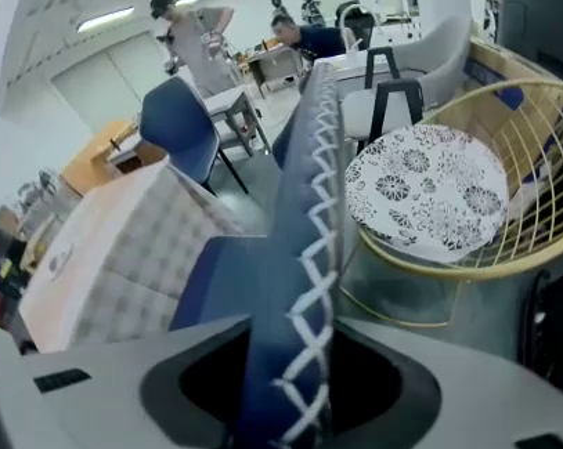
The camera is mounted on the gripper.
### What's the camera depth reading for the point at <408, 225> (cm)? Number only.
37.7

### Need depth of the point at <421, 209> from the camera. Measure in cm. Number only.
40.0

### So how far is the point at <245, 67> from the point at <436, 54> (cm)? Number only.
342.4

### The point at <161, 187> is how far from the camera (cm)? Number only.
55.2

